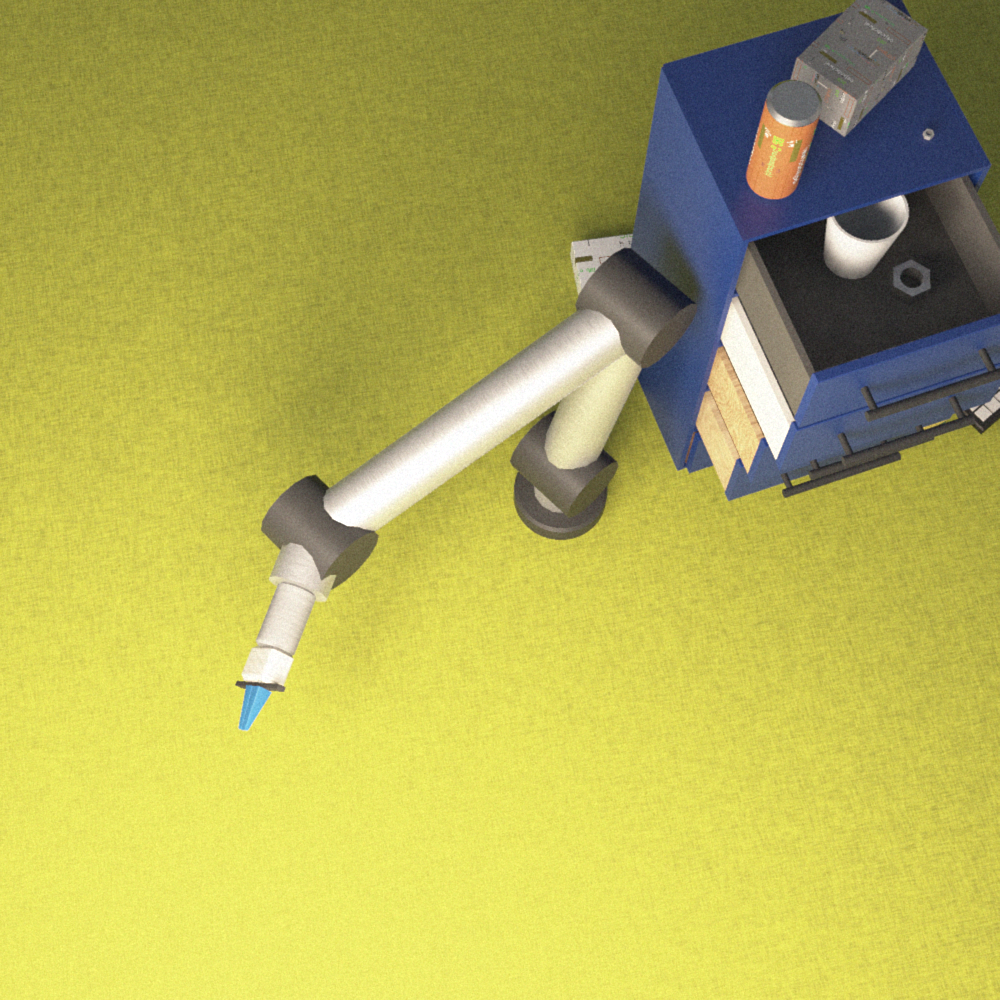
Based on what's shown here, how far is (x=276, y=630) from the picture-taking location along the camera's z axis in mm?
1924

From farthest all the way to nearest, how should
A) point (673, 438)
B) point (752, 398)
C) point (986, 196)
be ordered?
point (986, 196) > point (673, 438) > point (752, 398)

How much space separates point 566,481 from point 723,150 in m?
0.488

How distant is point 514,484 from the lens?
2222mm

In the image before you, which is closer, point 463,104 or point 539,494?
point 539,494

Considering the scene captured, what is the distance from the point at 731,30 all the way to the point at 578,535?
83.0 centimetres

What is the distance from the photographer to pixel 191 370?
7.578ft

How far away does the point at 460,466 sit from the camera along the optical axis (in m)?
1.941

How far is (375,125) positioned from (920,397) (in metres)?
1.034

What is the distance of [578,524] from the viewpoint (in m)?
2.199

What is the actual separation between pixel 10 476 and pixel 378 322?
20.54 inches

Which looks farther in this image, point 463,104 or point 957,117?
point 463,104

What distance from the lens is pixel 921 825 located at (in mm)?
2096

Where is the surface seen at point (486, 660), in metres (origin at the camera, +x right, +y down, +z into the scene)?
(-0.017, 0.200, 2.164)

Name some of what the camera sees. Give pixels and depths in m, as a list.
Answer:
- box (859, 60): 1.745 m
- can (783, 139): 1.654 m

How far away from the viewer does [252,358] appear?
91.27 inches

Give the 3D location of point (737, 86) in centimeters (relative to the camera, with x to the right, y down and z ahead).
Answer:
(24.6, -42.9, 180.5)

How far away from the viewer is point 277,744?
211.9cm
